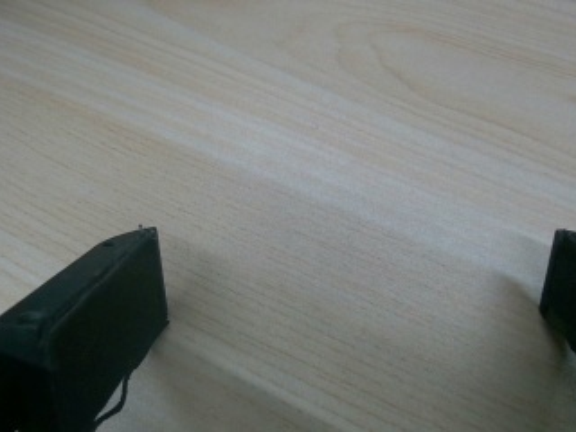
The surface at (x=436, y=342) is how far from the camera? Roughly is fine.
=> Approximately 91 mm.
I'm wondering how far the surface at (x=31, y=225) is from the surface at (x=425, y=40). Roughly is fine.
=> Approximately 139 mm.
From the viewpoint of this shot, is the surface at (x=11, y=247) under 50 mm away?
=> No.
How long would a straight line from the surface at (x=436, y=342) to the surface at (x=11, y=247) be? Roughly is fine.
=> Approximately 114 mm.
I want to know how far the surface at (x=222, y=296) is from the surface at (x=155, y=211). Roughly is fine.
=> Approximately 32 mm.
